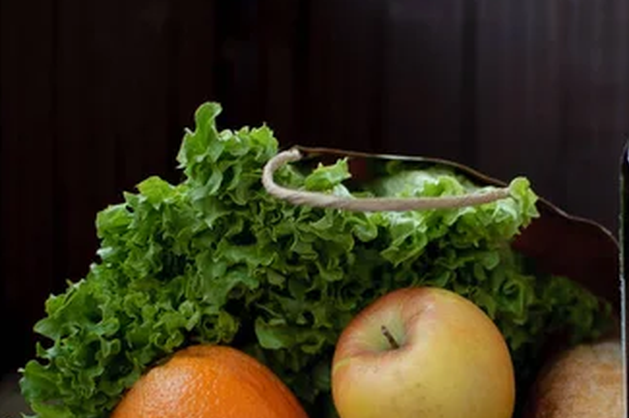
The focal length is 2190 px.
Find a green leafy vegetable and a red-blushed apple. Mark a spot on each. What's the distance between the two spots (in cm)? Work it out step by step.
Green leafy vegetable: at (258, 289), depth ≈ 92.5 cm
Red-blushed apple: at (424, 382), depth ≈ 87.5 cm
Gap in the image plane ≈ 7.9 cm
Depth gap = 92.5 - 87.5 = 5.0 cm
Straight-line distance = sqrt(gap in the image plane^2 + depth gap^2) = sqrt(7.9^2 + 5.0^2) = 9.3 cm
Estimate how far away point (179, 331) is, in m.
0.903
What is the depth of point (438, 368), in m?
0.878
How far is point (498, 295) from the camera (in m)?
0.948
